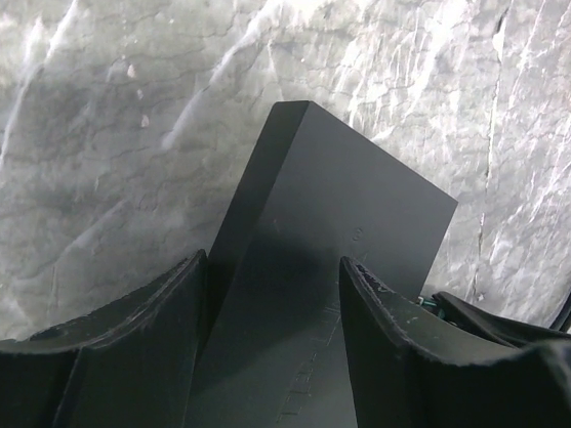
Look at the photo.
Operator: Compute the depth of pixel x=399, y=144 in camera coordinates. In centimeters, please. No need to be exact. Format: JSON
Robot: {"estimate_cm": 20}
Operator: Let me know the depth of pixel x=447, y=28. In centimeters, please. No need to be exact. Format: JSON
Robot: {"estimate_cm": 20}
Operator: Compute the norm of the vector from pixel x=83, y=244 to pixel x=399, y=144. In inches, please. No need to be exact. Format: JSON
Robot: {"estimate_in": 6}
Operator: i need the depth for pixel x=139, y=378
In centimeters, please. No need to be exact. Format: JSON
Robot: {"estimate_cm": 8}
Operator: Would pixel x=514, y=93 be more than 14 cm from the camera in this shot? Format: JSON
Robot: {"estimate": true}
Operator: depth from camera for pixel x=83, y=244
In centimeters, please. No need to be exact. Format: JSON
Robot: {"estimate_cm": 13}
